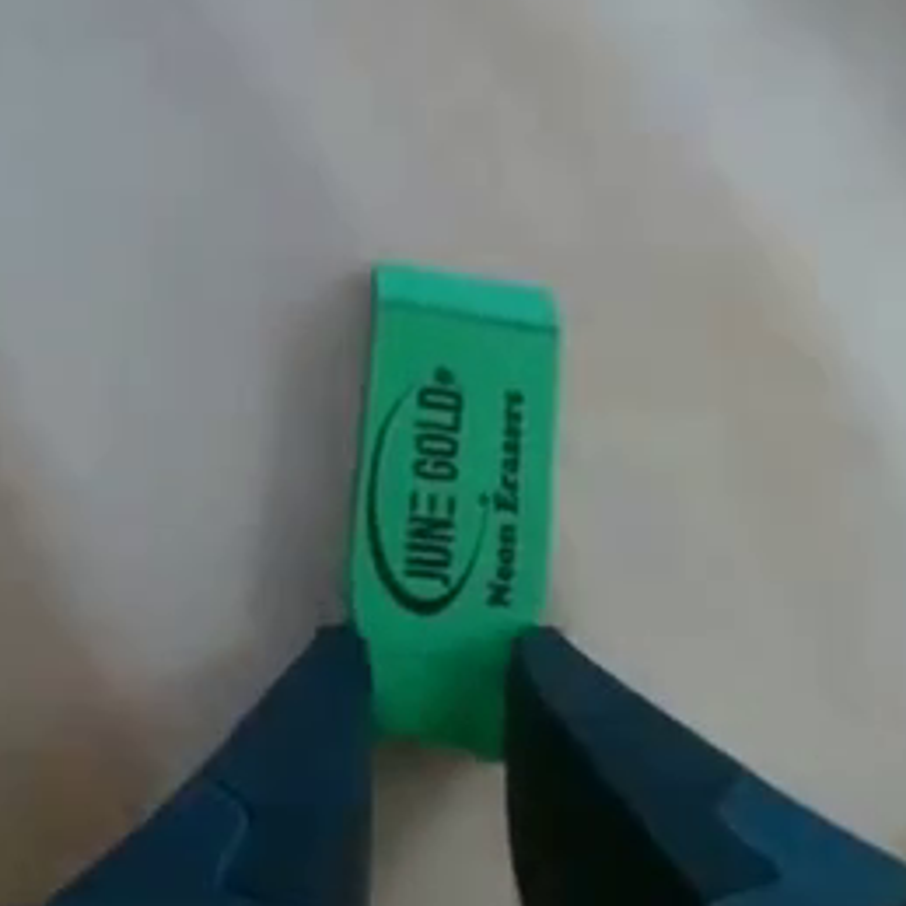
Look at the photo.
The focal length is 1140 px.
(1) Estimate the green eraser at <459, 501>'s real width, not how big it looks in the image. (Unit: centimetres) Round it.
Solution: 2
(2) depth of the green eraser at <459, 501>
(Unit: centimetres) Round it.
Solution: 11
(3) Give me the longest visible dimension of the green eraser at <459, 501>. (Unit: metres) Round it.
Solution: 0.05
